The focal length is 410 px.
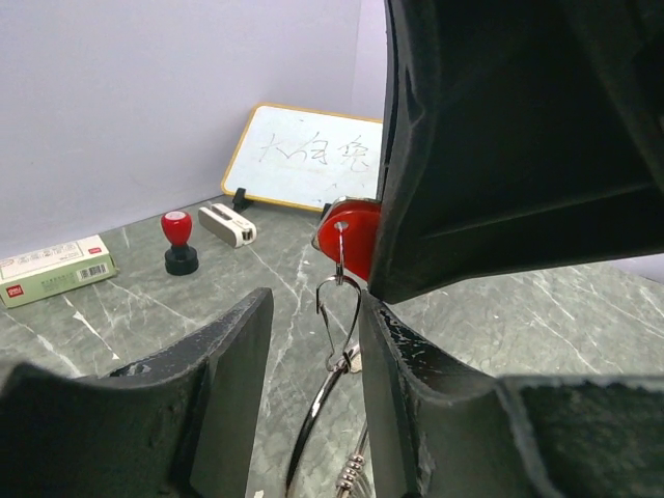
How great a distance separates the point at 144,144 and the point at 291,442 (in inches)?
19.74

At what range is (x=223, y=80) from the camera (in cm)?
67.4

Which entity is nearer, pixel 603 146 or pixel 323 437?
pixel 603 146

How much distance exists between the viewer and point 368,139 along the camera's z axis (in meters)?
0.713

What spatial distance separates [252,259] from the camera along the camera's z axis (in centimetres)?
55.5

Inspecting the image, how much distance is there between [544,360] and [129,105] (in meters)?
0.628

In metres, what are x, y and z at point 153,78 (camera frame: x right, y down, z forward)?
(-0.260, -0.253, 0.587)

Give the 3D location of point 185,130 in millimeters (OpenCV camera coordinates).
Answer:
(-238, -198, 660)

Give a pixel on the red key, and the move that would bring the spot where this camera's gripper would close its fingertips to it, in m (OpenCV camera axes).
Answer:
(348, 233), offset (0.003, -0.024, -0.037)

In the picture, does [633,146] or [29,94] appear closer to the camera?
[633,146]

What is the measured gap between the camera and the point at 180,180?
2.265ft

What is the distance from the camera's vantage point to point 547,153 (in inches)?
2.87

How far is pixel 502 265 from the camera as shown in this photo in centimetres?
10.5

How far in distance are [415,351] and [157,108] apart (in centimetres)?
63.8

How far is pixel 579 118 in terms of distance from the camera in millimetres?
65

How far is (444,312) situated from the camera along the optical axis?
0.485 m

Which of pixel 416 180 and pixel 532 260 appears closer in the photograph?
pixel 416 180

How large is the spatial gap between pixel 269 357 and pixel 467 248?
331 millimetres

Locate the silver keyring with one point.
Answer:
(311, 415)
